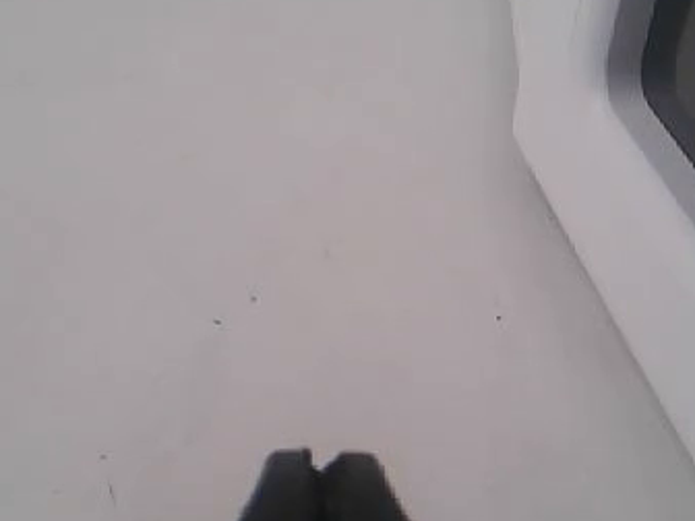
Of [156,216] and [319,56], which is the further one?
[319,56]

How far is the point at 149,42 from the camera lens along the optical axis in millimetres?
447

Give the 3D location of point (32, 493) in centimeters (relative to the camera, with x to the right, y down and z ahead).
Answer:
(-8.3, 6.1, 26.6)

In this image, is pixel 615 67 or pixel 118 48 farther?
pixel 118 48

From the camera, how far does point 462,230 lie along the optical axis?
0.36m

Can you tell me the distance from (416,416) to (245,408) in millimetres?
49

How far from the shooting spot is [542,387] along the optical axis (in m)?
0.30

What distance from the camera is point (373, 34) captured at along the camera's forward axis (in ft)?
1.50

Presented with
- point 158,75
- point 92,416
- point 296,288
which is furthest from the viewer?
point 158,75

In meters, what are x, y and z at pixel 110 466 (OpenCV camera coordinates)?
(-0.064, 0.056, 0.273)

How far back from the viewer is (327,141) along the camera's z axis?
15.49 inches

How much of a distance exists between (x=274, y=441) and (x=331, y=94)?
0.598ft

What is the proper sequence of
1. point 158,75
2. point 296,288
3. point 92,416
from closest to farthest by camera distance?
point 92,416 < point 296,288 < point 158,75

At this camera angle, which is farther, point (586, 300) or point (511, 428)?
point (586, 300)

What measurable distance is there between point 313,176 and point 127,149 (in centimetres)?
7.3

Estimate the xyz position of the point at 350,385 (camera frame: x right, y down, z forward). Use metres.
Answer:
(0.001, 0.037, 0.299)

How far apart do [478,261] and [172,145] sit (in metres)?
0.13

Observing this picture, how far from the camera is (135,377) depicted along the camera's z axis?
0.30 meters

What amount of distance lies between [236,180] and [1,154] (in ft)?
0.30

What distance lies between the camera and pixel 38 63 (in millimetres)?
431

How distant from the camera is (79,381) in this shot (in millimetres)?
296

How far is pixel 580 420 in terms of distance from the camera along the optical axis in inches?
11.58

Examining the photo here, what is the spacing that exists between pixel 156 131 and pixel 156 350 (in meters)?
0.12
